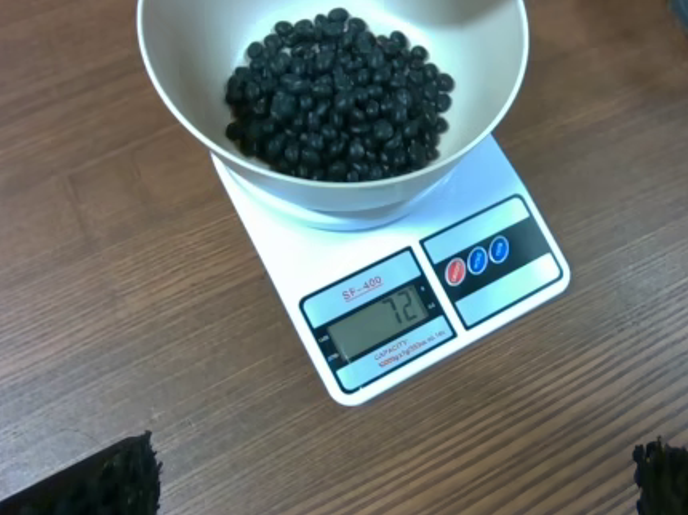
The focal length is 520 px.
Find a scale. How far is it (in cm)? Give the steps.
Location: (407, 277)
Opposite edges: (275, 287), (512, 168)
Size in the image = √((512 - 275)² + (287 - 168)²) = 265 px
Real size ≈ 15.1 cm
Distance from the camera = focal length × real size / size in the image = 520 × 15.1 / 265 = 29.6 cm
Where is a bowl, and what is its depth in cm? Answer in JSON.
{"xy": [197, 29], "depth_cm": 25.1}
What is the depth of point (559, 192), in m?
0.330
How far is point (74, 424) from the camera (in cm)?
26.1
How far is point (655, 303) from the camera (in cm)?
31.7
